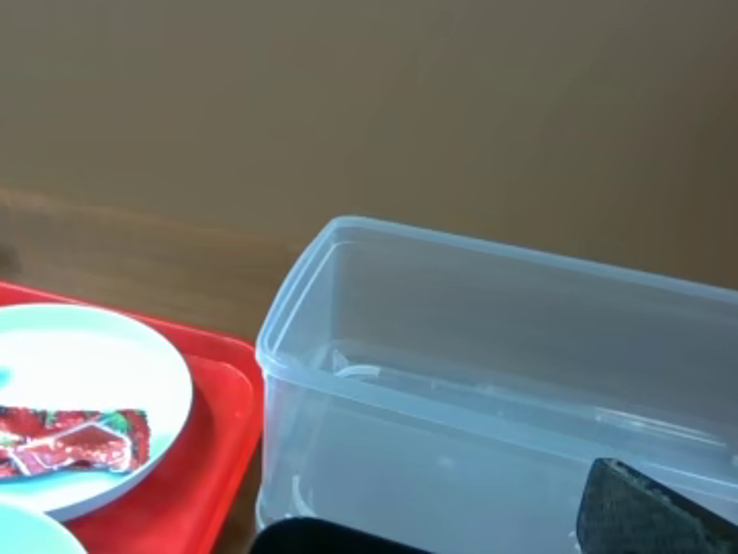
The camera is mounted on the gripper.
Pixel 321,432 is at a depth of 28.3 centimeters.
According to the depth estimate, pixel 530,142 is 58.3 centimeters from the camera.
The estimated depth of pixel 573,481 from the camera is 26.8 centimeters.
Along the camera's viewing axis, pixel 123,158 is 62.3 centimeters out.
